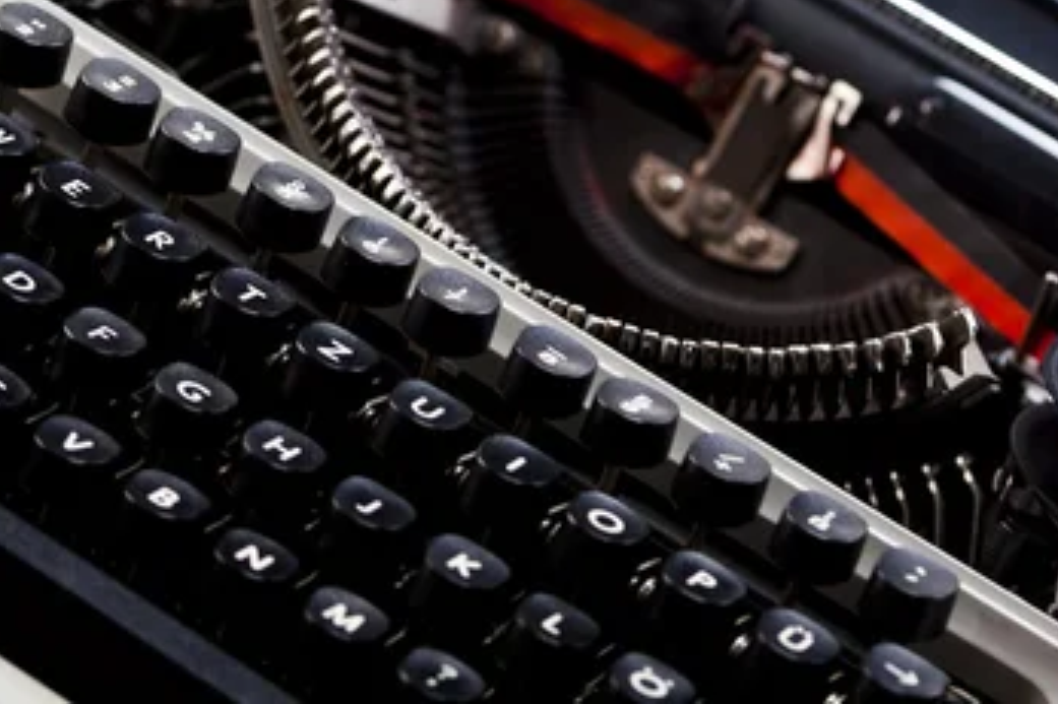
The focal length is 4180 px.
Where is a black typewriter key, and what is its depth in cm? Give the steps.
Location: (599, 550)
Endpoints: (593, 492), (608, 614)
Size in pixels = √((608 - 593)² + (614 - 492)²) = 123 px
True size ≈ 2.0 cm
Depth = focal length · true size / size in pixels = 4180 · 2.0 / 123 = 68.0 cm
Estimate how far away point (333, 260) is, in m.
0.719
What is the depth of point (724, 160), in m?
0.821
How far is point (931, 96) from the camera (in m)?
0.807
